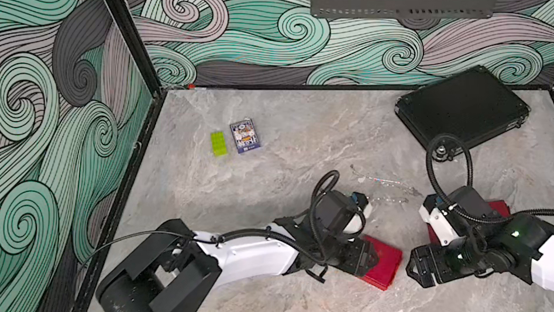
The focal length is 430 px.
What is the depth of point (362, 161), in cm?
107.4
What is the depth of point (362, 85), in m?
1.281
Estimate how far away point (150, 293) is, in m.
0.463
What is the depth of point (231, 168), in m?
1.059
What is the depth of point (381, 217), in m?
0.973
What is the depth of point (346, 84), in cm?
126.0
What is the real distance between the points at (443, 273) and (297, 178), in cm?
45.0
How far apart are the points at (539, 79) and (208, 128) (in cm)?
96.8
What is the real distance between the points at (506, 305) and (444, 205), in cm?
35.4
